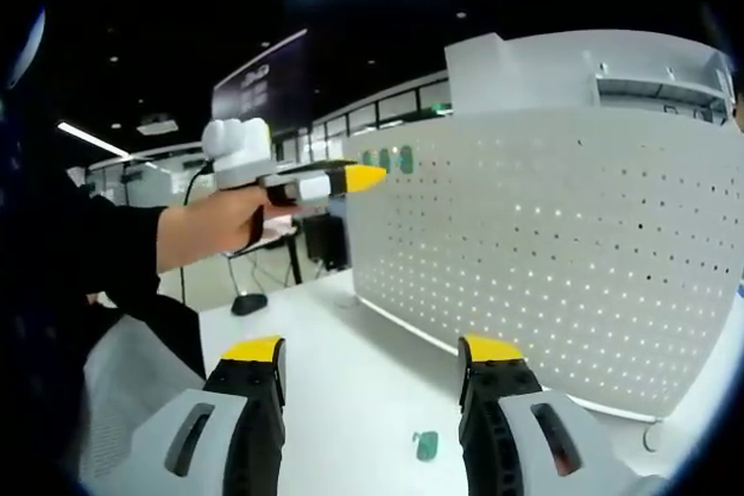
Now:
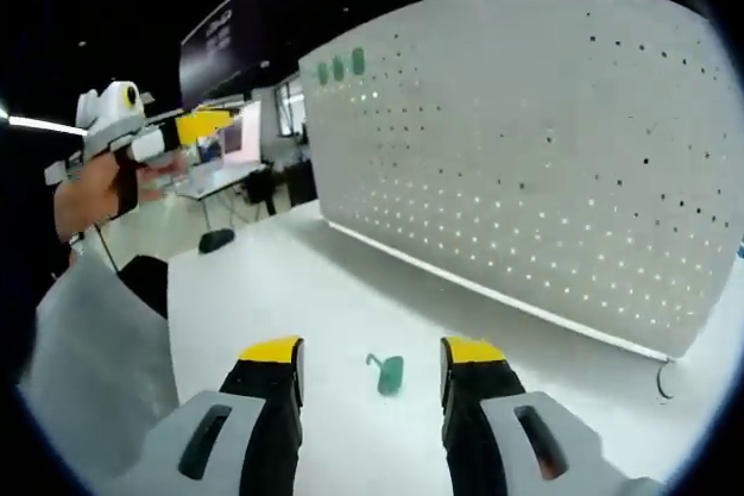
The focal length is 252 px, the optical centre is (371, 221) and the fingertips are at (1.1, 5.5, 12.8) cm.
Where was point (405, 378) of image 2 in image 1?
[439, 448]
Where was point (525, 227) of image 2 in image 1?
[532, 308]
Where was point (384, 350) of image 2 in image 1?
[420, 425]
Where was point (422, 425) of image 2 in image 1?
[452, 478]
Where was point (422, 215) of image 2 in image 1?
[444, 293]
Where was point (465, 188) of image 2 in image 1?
[483, 272]
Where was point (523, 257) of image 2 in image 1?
[527, 330]
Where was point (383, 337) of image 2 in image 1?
[417, 412]
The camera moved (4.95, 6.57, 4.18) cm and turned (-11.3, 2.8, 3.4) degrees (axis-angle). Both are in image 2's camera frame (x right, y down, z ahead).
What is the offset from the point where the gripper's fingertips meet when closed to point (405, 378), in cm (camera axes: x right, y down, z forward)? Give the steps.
In image 1: (439, 448)
Lens distortion: too large to triangulate
Depth by eye ~ 20.6 cm
Right of the camera ~ 3.3 cm
Down from the camera ~ 15.0 cm
Offset = (right, down, depth) - fingertips = (3.3, 15.0, 20.6) - (1.1, 5.5, 12.8) = (2.2, 9.5, 7.8) cm
Would the fingertips close on that exact spot? no
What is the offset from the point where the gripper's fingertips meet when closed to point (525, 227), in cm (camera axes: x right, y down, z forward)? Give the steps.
In image 1: (532, 308)
Lens distortion: too large to triangulate
Depth by eye ~ 23.0 cm
Right of the camera ~ 16.3 cm
Down from the camera ~ 0.7 cm
Offset = (right, down, depth) - fingertips = (16.3, 0.7, 23.0) - (1.1, 5.5, 12.8) = (15.2, -4.8, 10.2) cm
Would the fingertips close on that exact spot? no
